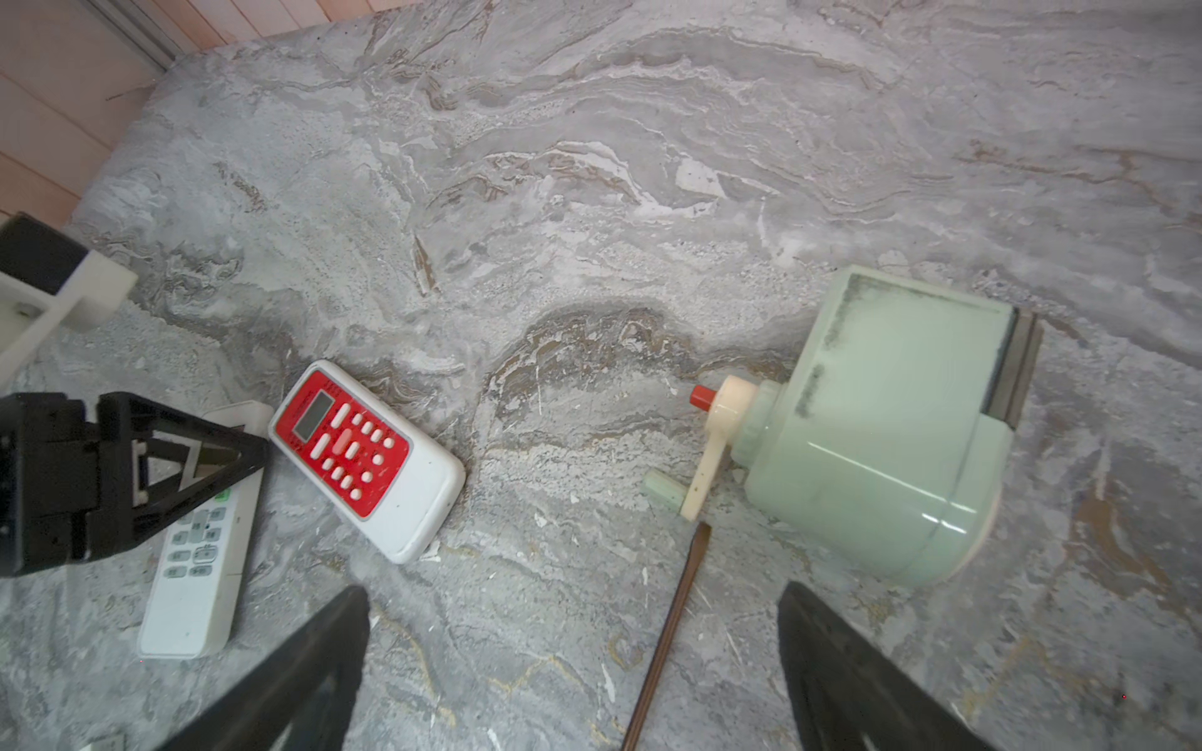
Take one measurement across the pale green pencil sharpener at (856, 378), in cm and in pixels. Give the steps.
Actual span ~ 8.7 cm
Edge pixels: (809, 533), (888, 275)
Span in the image = sqrt((888 - 809)**2 + (533 - 275)**2) = 270 px
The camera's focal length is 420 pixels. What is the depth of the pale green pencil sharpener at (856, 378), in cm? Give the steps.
Depth = focal length * actual span / span in the image = 420 * 8.7 / 270 = 13.5 cm
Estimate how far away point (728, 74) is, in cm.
27.0
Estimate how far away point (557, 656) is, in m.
0.18
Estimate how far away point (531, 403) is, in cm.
22.9
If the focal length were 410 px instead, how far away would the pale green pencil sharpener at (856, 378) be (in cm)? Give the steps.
Depth = focal length * actual span / span in the image = 410 * 8.7 / 270 = 13.2 cm
